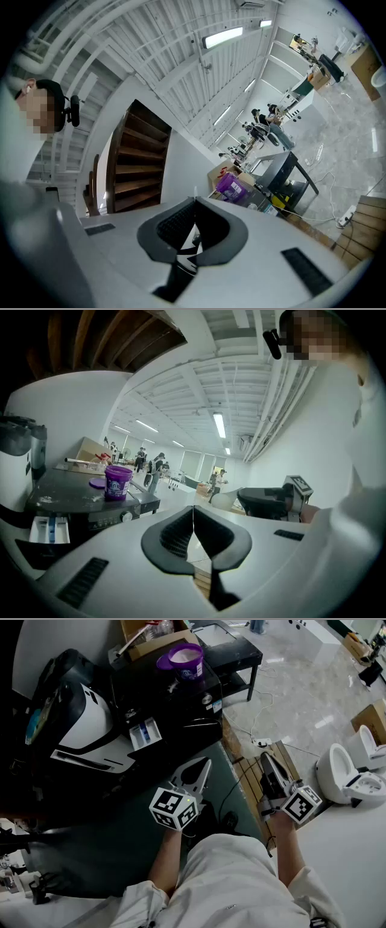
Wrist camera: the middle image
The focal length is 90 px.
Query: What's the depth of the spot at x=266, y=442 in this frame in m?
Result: About 2.18 metres.
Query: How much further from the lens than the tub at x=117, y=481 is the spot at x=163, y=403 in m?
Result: About 1.86 metres.
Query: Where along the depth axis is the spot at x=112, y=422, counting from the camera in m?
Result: About 3.95 metres.
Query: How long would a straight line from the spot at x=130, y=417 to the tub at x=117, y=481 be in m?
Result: About 4.42 metres.
